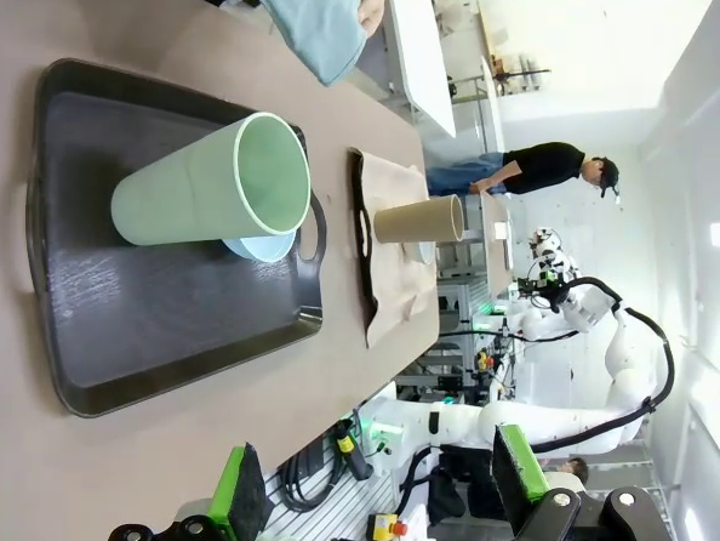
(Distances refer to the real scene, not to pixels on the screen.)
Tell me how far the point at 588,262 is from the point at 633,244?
0.546 meters

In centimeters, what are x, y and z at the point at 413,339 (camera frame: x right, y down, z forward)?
(12.8, 16.1, 102.8)

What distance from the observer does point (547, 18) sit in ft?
12.605

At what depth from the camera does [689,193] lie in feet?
9.840

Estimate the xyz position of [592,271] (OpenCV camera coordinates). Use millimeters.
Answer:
(2502, -9, 4308)

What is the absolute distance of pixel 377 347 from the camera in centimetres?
84.0

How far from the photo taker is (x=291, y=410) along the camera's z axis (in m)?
0.571

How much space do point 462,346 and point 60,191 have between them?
2.395 meters

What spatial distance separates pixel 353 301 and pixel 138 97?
0.497m

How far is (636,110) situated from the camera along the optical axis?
3.223 meters

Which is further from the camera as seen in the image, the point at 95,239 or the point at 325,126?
the point at 325,126

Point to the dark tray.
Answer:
(148, 328)

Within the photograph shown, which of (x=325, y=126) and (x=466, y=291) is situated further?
(x=466, y=291)

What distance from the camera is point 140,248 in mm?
366

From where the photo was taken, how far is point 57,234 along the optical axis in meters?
0.289

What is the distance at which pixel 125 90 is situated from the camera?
33.8cm

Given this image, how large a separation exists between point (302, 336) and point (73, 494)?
338mm

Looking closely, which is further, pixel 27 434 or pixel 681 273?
pixel 681 273
